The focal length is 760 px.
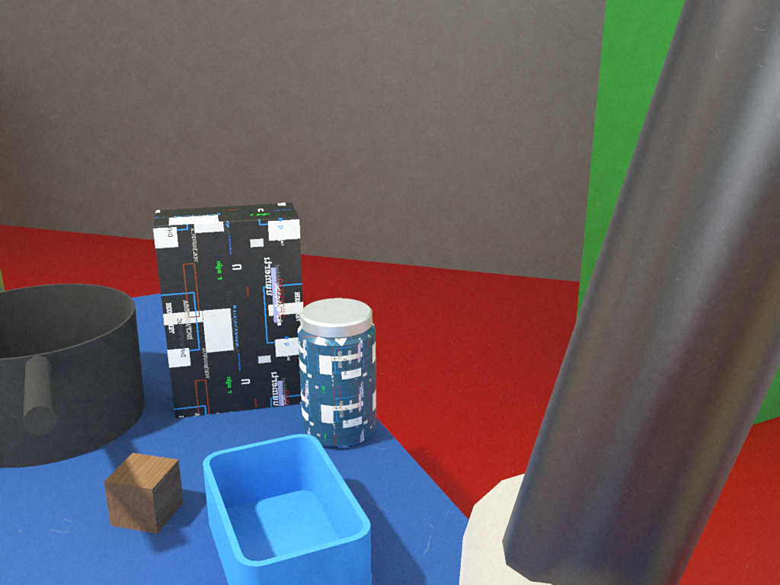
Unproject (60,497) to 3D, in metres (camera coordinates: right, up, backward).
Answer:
(-0.296, -0.184, -0.684)

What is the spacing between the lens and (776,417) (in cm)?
198.5

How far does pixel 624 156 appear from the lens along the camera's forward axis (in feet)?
6.178

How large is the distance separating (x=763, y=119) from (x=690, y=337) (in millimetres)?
60

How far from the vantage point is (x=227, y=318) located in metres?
0.787

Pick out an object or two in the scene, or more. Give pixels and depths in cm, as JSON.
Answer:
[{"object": "jar", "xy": [337, 372], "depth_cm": 72.2}, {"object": "block", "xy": [144, 493], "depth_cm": 62.5}]

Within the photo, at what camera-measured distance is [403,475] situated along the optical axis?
715 millimetres

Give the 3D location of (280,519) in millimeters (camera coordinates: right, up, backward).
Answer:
(-93, -194, -649)

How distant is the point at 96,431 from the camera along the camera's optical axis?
0.752m

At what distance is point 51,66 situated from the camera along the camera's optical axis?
333.5 centimetres

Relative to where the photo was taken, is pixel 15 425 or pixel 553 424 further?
pixel 15 425

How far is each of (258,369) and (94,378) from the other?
0.165 metres

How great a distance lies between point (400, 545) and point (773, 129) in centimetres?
50.8

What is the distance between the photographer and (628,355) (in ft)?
0.723

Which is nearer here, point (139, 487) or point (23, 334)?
point (139, 487)

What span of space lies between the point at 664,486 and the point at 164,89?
3285 millimetres

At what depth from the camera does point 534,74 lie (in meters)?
2.747

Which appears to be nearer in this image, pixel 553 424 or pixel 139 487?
pixel 553 424
